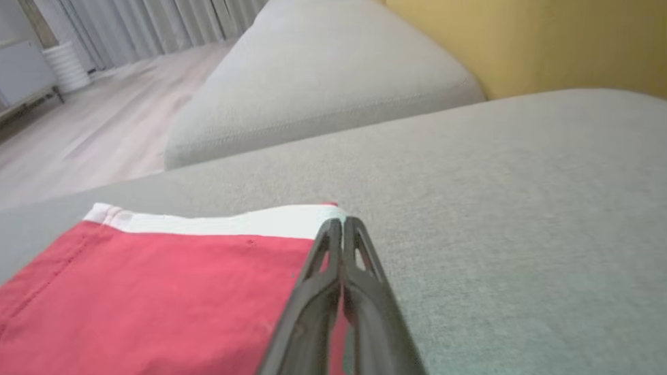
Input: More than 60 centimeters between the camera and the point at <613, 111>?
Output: no
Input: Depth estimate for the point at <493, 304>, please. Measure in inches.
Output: about 6.6 inches
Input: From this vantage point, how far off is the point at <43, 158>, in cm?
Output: about 166.4 centimeters
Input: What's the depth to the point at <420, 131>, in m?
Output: about 0.342 meters
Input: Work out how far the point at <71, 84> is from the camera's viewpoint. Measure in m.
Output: about 2.747 meters
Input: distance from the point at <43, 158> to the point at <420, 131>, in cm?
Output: about 202.4 centimeters
